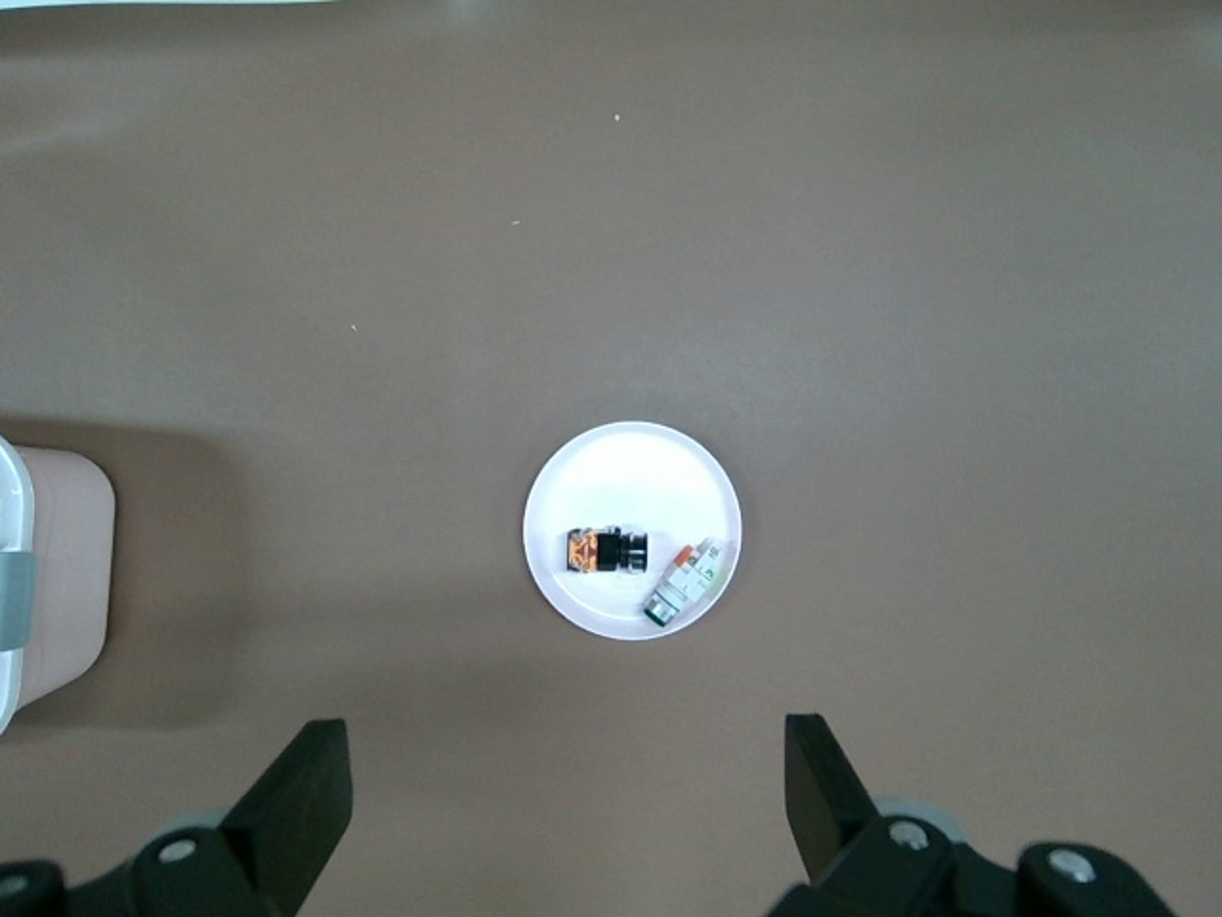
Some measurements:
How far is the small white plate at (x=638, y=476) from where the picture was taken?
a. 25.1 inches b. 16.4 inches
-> a
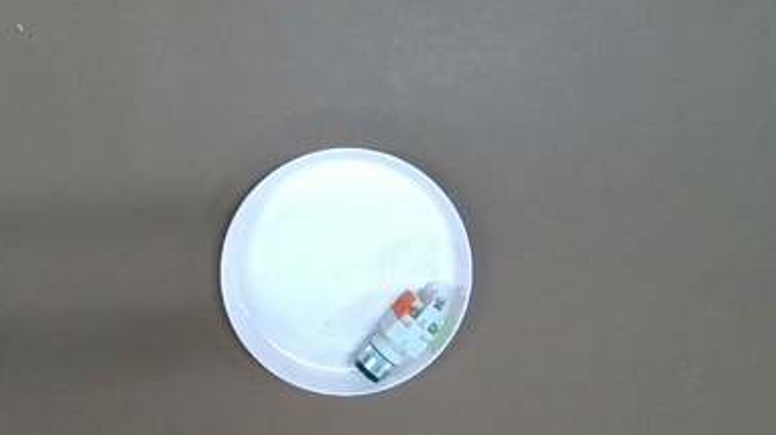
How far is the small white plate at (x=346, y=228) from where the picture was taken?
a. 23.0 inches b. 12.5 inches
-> a
